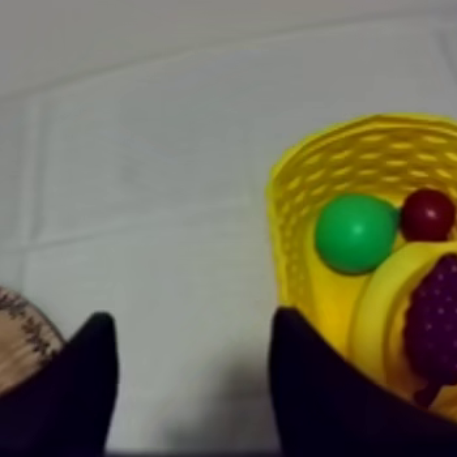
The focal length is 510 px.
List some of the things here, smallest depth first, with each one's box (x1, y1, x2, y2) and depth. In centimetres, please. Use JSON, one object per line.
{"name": "green ball", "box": [315, 193, 398, 274], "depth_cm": 36.9}
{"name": "red ball", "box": [401, 188, 456, 242], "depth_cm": 37.7}

